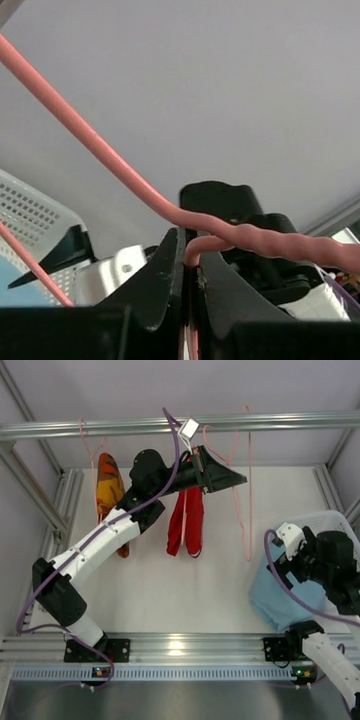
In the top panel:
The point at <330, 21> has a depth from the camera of 23.1 inches.
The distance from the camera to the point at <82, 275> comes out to 11.3 inches.
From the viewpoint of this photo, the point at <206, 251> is 4.7 inches away.
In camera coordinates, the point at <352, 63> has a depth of 24.7 inches.
